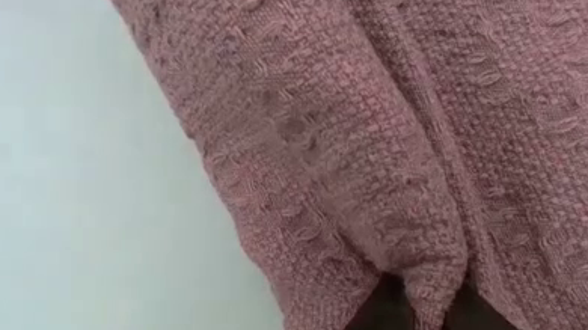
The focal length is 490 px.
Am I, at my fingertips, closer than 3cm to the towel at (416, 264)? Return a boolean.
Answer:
true
